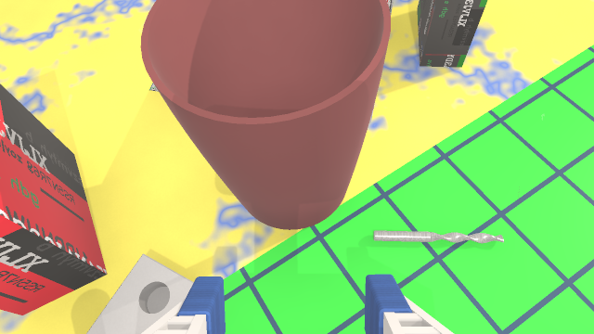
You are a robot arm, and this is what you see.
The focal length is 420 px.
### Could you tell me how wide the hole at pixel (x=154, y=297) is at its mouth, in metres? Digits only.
0.013

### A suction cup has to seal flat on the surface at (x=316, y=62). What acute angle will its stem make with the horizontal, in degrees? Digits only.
5

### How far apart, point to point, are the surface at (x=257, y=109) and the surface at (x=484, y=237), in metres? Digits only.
0.116

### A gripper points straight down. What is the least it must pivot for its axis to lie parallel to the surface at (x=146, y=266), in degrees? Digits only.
90

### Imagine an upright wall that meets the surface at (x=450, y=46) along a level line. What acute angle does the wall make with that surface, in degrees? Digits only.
0

